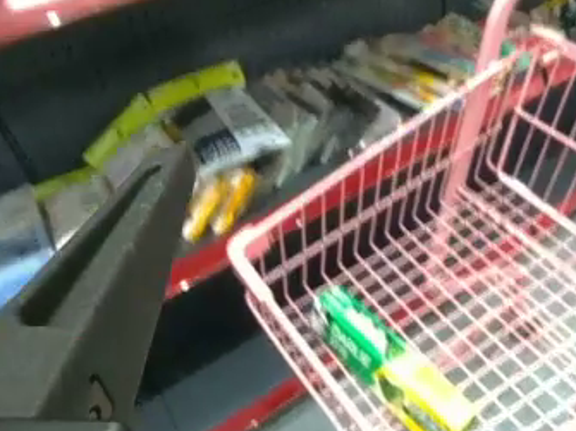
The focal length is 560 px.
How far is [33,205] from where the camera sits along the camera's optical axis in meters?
0.912

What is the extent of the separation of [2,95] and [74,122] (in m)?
0.113

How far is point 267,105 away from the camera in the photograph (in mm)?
953

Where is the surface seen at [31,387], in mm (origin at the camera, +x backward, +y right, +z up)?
(-76, -32, -21)

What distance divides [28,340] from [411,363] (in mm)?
467

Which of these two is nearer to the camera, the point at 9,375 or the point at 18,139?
the point at 9,375

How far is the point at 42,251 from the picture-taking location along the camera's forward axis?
83.1 centimetres

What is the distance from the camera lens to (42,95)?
0.933 metres

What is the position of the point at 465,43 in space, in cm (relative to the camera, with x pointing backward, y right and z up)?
(-106.7, 34.8, 34.0)

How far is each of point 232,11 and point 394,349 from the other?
69.4 centimetres

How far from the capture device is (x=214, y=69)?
3.195 feet

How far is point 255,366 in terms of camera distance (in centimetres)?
115.8

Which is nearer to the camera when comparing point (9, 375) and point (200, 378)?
point (9, 375)

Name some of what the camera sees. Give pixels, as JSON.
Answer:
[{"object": "cart", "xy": [571, 64]}]

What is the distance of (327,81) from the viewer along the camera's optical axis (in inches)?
40.07

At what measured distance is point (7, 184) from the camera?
99.8 cm

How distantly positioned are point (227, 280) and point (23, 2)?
0.678 metres

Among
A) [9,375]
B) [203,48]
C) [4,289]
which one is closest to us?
[9,375]
